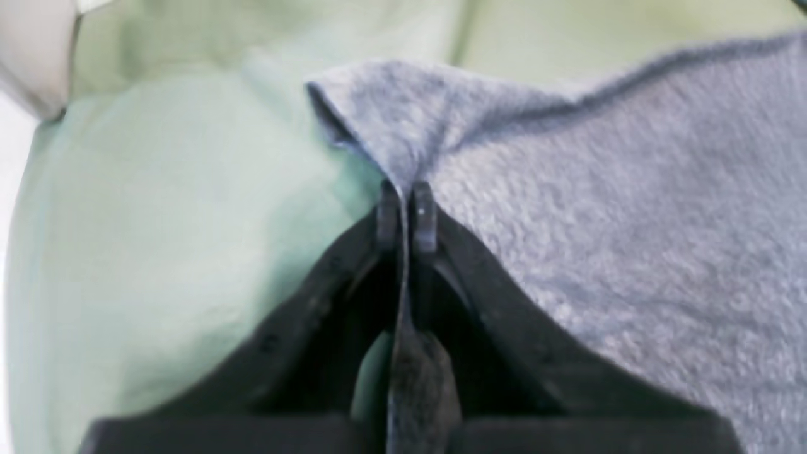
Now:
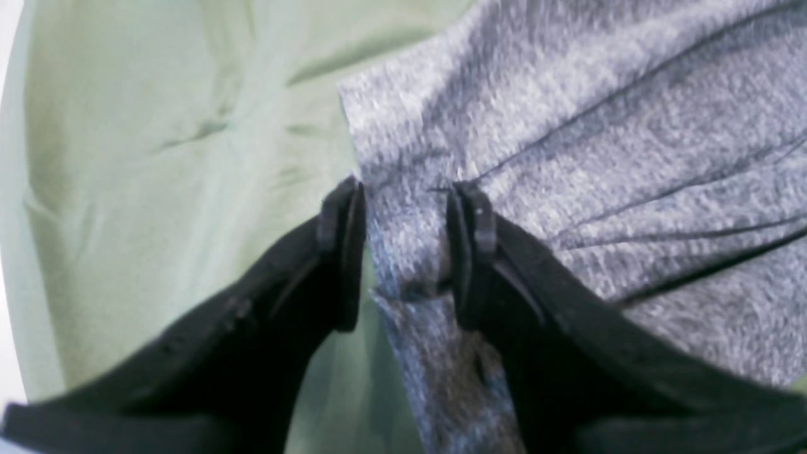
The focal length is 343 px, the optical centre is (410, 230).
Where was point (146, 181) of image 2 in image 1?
out of view
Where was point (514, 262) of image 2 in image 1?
on the gripper
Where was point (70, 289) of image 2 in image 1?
out of view
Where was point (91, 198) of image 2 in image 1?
out of view
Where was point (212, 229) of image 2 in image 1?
out of view
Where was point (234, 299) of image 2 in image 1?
on the gripper
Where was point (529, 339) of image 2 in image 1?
on the gripper
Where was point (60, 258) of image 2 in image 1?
out of view
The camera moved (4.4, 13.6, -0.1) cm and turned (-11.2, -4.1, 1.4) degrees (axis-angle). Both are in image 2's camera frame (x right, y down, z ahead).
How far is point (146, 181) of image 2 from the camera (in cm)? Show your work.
In image 1: out of view, so can't triangulate
Depth by eye ≈ 16.8 cm
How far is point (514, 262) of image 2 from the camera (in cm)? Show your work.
In image 1: it moves with the camera, so can't triangulate
Depth by eye ≈ 7.7 cm
